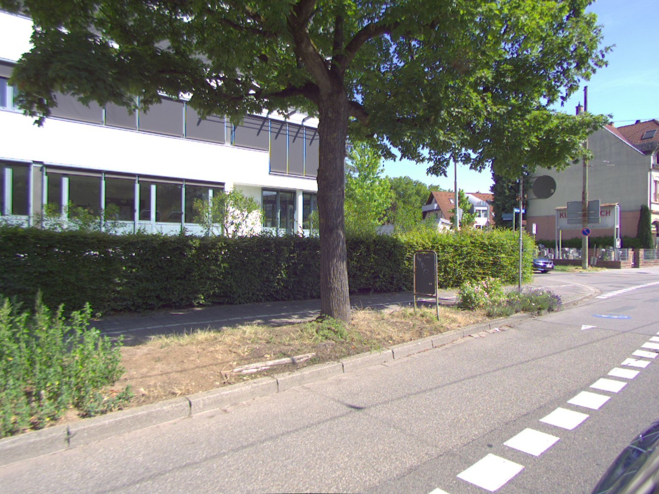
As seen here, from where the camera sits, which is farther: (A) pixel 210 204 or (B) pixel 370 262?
(A) pixel 210 204

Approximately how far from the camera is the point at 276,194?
82.5ft

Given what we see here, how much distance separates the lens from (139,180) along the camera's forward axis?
15.4 metres

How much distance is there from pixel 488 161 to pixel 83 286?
9.83 m

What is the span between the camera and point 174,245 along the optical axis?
8.37 meters

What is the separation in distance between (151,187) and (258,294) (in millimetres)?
11950

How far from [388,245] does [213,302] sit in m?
5.37

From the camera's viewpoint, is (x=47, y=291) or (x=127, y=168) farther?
(x=127, y=168)

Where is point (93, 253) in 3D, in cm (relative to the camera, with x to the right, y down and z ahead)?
(-442, 12, 749)

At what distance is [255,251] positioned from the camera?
30.8 ft

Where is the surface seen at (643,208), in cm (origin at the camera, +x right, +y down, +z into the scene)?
(3092, -363, 4169)

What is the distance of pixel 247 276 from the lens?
9.38 meters

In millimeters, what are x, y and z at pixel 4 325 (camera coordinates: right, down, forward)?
(-5489, 1275, 6702)

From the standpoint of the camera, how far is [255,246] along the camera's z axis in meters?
9.42

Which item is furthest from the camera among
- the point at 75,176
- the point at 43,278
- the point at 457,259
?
the point at 75,176

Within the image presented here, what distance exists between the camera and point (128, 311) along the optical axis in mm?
8015

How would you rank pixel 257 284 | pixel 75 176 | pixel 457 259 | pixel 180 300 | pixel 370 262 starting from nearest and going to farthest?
pixel 180 300
pixel 257 284
pixel 370 262
pixel 457 259
pixel 75 176

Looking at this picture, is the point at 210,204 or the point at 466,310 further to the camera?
the point at 210,204

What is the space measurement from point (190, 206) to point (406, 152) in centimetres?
976

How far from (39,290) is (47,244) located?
79cm

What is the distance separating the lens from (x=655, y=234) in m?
40.1

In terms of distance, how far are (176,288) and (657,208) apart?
48.4m

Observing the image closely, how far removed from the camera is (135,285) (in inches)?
312
